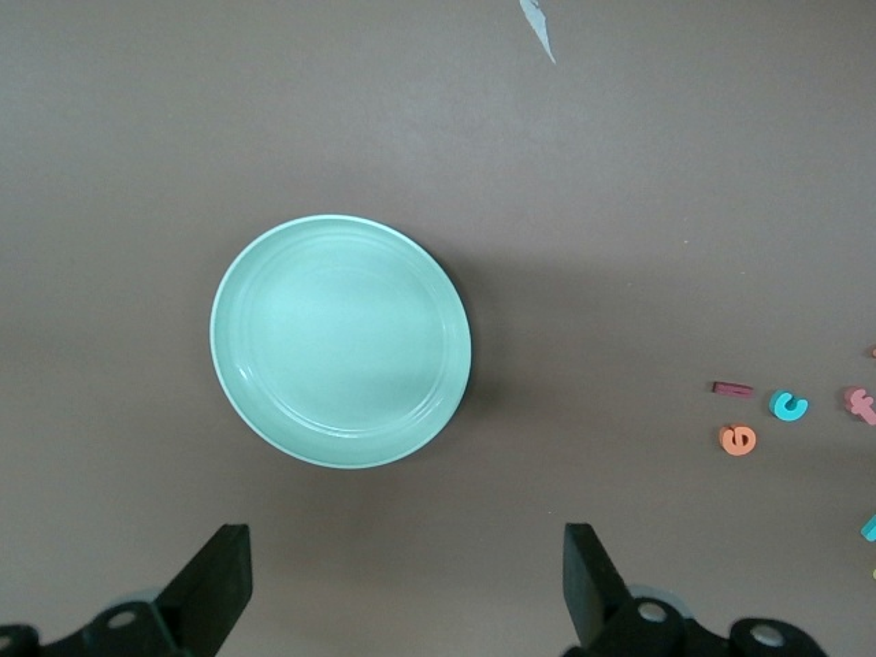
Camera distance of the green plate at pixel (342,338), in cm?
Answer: Maybe 41.4 cm.
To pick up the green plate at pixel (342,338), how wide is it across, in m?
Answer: Maybe 0.195 m.
